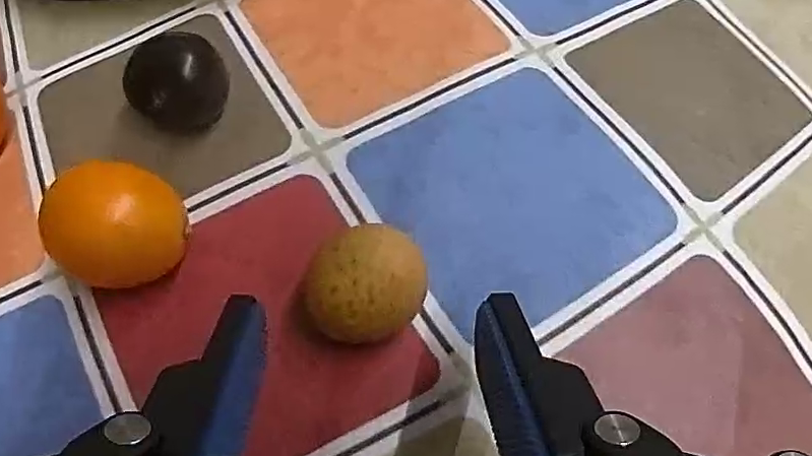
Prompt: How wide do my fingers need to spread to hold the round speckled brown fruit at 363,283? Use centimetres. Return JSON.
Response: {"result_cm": 2.8}

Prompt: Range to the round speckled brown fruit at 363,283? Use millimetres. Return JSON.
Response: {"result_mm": 128}

